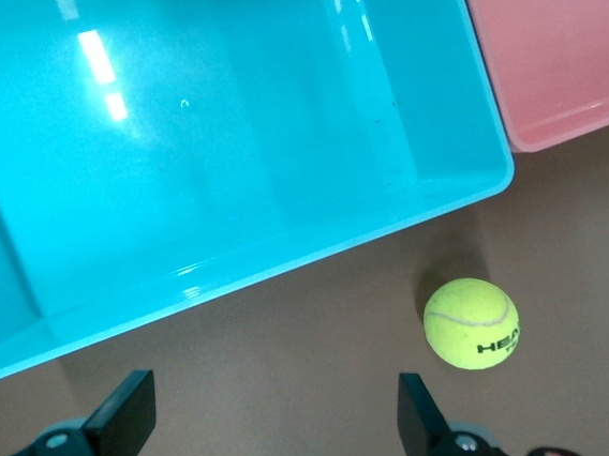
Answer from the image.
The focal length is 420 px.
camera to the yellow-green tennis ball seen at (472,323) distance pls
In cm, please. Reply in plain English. The yellow-green tennis ball seen at (472,323) appears at a camera distance of 28.2 centimetres.
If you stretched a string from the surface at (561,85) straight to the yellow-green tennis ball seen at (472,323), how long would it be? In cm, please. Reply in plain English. Straight-line distance, the surface at (561,85) to the yellow-green tennis ball seen at (472,323): 22.0 centimetres.
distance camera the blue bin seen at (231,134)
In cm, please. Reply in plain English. Seen from the camera, the blue bin seen at (231,134) lies at a depth of 30.3 centimetres.
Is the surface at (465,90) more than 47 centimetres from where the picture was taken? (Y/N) N
